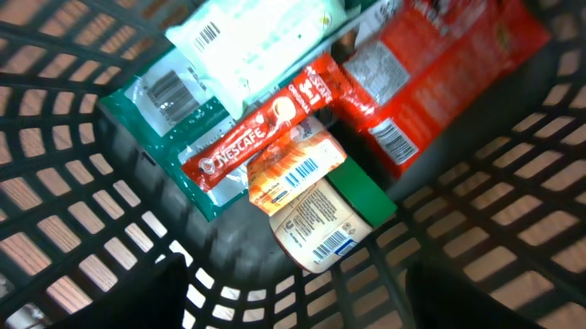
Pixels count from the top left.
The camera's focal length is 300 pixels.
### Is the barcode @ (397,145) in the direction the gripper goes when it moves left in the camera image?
no

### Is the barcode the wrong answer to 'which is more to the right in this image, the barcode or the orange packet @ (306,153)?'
no

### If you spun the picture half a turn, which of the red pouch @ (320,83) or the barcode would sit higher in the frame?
the barcode

